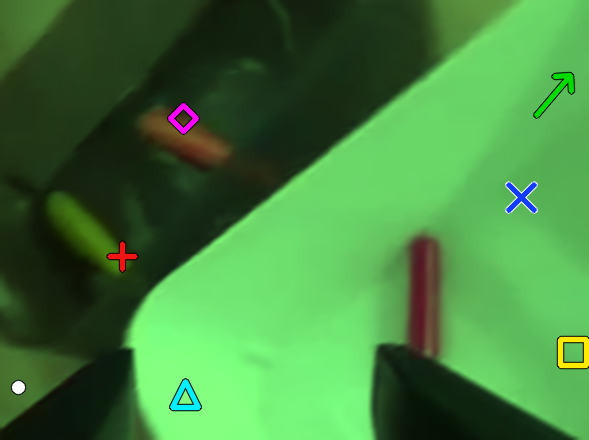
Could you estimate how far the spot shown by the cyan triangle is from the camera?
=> approx. 9.4 inches
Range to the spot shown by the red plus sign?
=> approx. 13.3 inches
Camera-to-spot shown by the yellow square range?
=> approx. 10.5 inches
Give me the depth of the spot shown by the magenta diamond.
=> approx. 14.0 inches
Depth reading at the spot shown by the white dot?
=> approx. 13.3 inches
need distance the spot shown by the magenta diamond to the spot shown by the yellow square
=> approx. 7.3 inches
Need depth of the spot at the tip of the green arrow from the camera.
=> approx. 10.3 inches
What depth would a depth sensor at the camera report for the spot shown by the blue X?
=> approx. 11.3 inches
